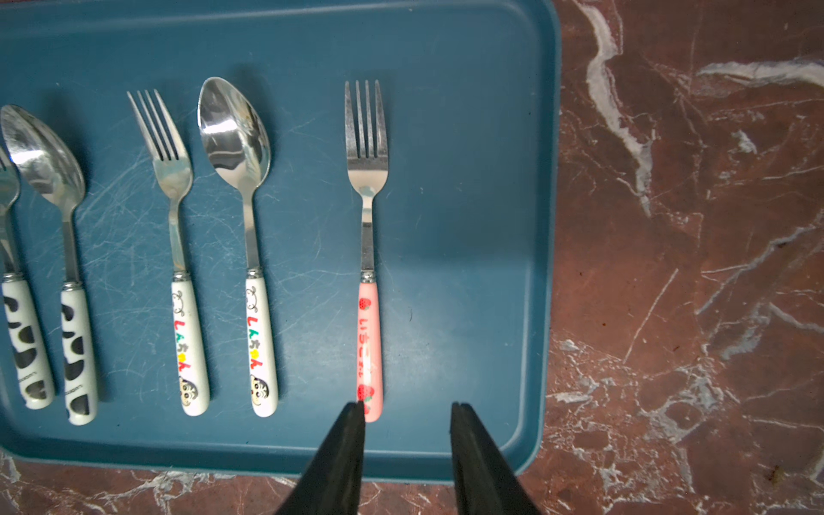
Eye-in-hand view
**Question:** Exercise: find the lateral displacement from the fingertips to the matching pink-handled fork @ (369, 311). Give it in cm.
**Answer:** Left: 2.2 cm.

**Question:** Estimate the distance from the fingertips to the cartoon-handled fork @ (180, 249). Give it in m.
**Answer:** Approx. 0.168 m.

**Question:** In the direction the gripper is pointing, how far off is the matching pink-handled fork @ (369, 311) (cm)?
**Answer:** Approx. 7.2 cm.

